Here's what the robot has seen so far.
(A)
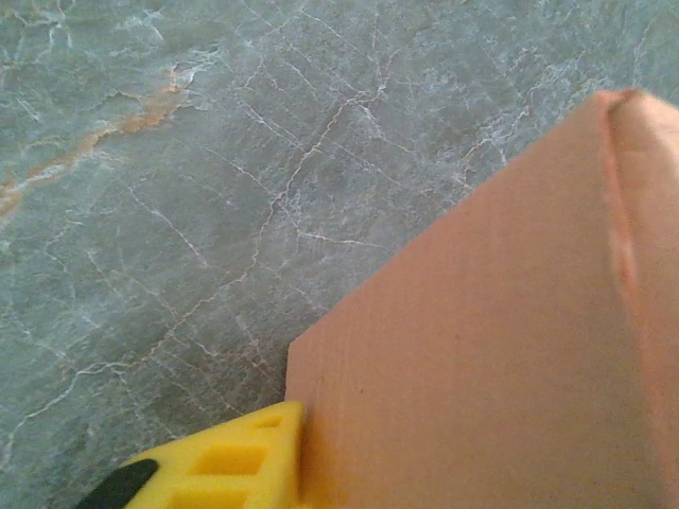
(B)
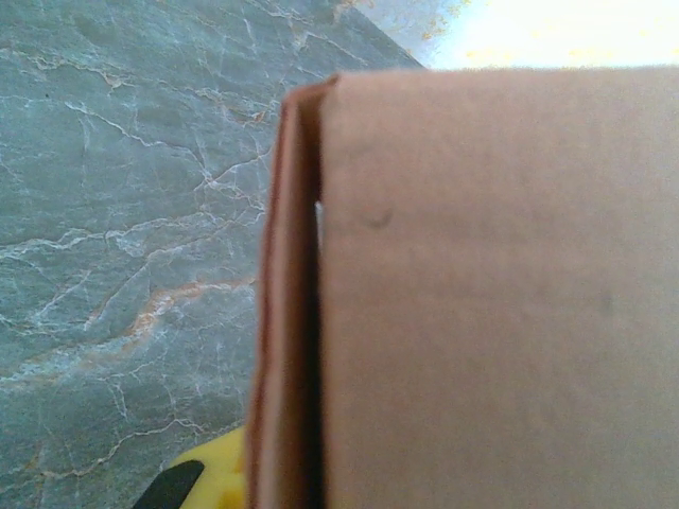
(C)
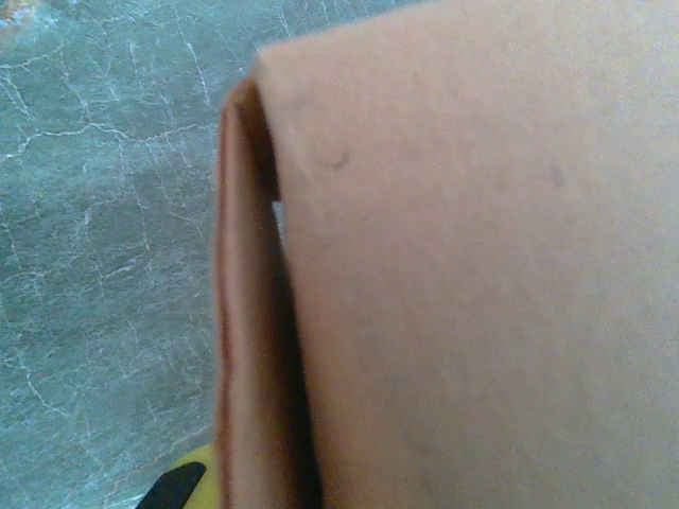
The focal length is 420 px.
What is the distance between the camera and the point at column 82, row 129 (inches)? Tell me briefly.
Maybe 5.0 inches.
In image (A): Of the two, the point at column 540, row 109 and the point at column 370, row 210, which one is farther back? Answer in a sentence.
My answer is the point at column 540, row 109.
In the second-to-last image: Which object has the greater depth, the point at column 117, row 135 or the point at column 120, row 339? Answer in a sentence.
The farther one is the point at column 117, row 135.
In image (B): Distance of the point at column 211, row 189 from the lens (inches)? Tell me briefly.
Estimated at 7.1 inches.
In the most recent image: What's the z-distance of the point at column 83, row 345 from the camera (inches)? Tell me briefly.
Maybe 5.1 inches.
